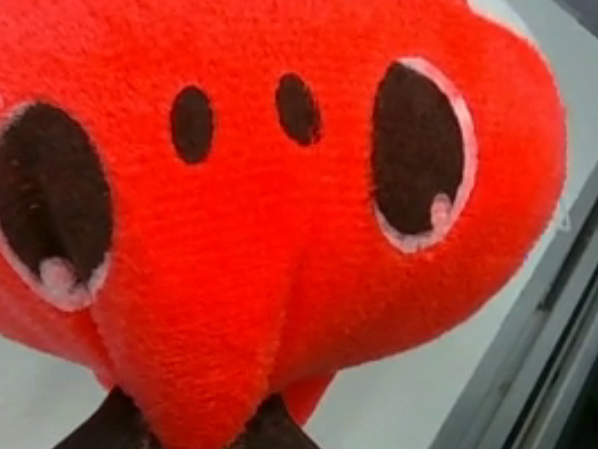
Q1. From the camera, how far is point 217,373?
[A] 10 cm
[B] 14 cm
A1. [A] 10 cm

Q2. Looking at this photo, what's the depth of point 233,21?
[A] 10 cm
[B] 5 cm
A2. [A] 10 cm

Q3. If I'm looking through this camera, how far away is point 179,210?
[A] 24 cm
[B] 15 cm
[C] 38 cm
[D] 9 cm
A3. [D] 9 cm

Q4. please estimate depth for point 7,231
[A] 10 cm
[B] 5 cm
A4. [A] 10 cm

Q5. So how far away from us is point 402,14 in this picture?
[A] 11 cm
[B] 6 cm
[C] 4 cm
[D] 19 cm
A5. [A] 11 cm

